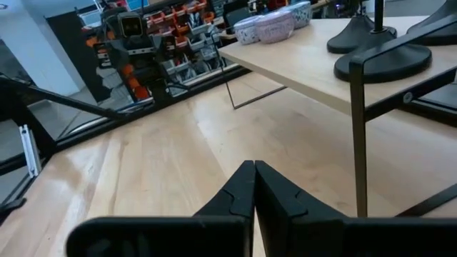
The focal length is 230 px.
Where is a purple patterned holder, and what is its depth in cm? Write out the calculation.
Position in the image: (275, 24)
Edge pixels: (257, 33), (293, 21)
Size in the image = sqrt((293 - 257)^2 + (33 - 21)^2) = 38 px
Physical size ≈ 6.2 cm
Depth = focal length * physical size / size in the image = 230 * 6.2 / 38 = 37.5 cm
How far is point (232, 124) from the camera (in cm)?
50.5
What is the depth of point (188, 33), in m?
2.34
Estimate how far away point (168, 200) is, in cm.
35.4
